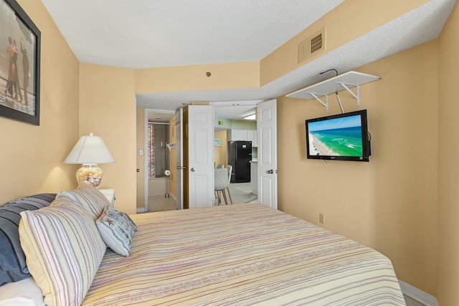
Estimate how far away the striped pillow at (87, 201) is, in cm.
145.2
